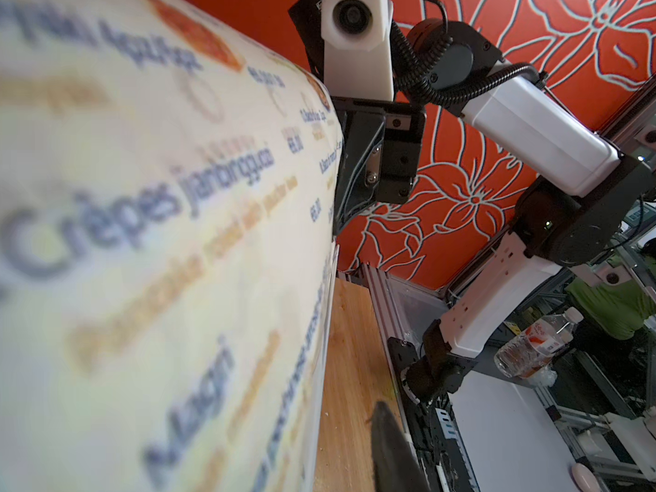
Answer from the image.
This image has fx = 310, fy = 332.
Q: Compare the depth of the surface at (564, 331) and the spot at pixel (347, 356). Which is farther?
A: surface at (564, 331)
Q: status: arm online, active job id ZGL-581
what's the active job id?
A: it's ZGL-581
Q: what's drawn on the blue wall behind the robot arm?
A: the wall is red-orange, with flowers
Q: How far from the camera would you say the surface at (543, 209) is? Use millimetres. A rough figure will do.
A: 382
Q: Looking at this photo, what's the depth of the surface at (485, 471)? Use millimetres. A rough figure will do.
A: 551
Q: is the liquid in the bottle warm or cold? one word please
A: unknown
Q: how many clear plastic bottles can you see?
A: just one
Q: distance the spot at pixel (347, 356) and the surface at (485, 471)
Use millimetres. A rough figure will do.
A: 306
